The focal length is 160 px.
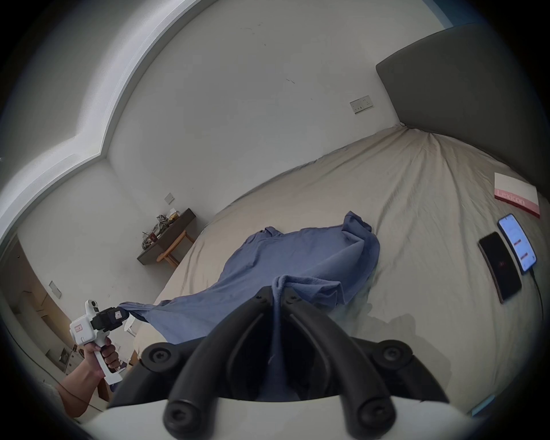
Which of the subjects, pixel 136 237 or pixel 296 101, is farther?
pixel 136 237

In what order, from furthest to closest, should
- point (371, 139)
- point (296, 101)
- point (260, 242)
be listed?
point (296, 101)
point (371, 139)
point (260, 242)

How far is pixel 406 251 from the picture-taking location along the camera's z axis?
0.29 meters

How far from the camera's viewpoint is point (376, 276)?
29.6 centimetres

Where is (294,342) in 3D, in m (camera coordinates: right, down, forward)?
(0.011, 0.067, 0.073)

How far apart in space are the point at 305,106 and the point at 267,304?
1.30 m

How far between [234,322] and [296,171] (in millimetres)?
1290

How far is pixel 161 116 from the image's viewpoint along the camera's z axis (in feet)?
3.79

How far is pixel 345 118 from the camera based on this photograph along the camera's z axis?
0.99 meters

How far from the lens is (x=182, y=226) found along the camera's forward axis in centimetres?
158.9

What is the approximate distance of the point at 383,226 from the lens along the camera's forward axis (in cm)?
38.4

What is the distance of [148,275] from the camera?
173.5 centimetres

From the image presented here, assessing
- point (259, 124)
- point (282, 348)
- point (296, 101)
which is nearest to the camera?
point (282, 348)

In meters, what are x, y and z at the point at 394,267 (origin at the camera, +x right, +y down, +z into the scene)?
(0.261, 0.102, 0.284)

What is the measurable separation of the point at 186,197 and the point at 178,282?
111.8 cm

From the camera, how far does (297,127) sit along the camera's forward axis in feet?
3.65

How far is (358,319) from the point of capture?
0.825 feet

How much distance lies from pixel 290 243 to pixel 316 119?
100.8 centimetres

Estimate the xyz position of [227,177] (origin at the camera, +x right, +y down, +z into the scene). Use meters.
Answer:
(-0.447, -0.404, 1.458)

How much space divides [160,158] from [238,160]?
959mm

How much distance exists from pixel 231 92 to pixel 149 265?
2.32 meters

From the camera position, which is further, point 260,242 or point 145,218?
point 145,218

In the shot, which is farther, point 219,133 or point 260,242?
point 219,133
